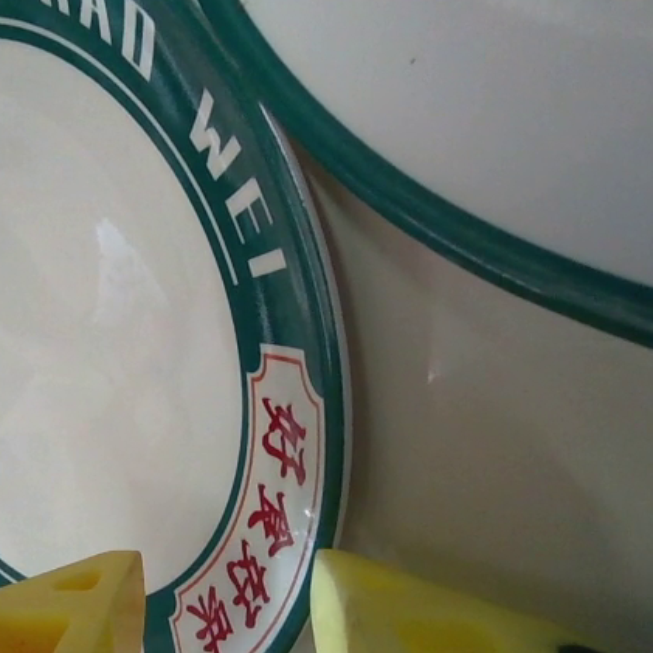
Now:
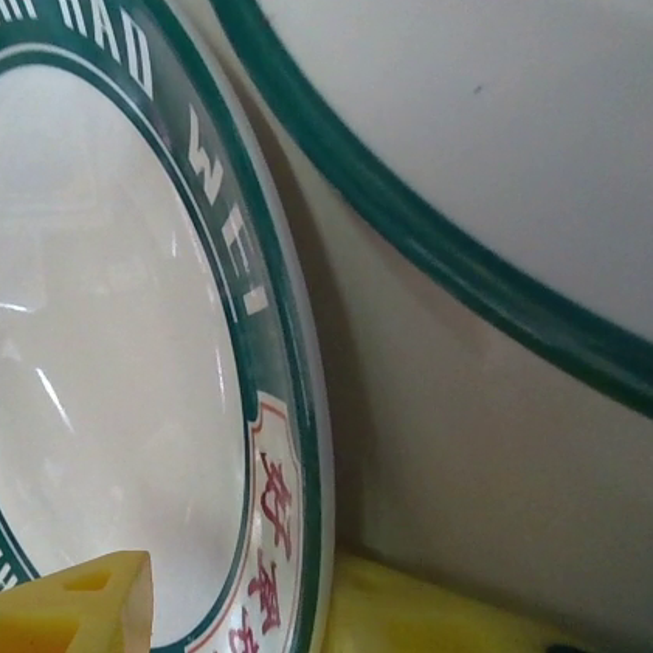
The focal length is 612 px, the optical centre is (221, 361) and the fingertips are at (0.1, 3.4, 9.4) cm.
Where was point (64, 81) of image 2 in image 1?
[32, 57]
